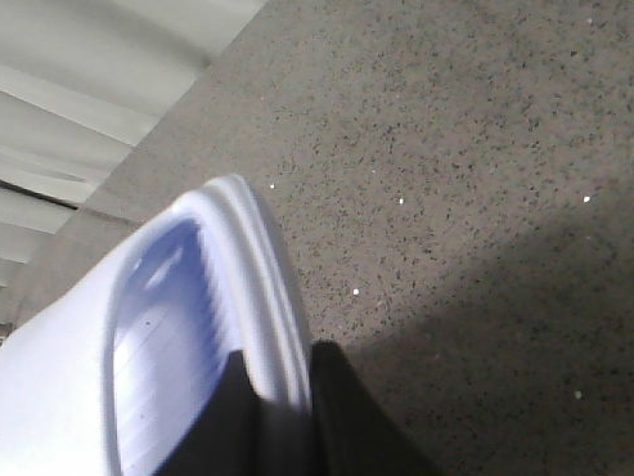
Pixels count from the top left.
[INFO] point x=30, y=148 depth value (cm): 81.7
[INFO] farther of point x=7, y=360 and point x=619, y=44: point x=619, y=44
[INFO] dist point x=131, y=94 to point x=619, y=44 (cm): 58.0
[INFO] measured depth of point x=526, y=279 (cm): 29.3
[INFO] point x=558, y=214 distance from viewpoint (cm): 29.0
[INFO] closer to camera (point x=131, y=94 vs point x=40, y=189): point x=131, y=94
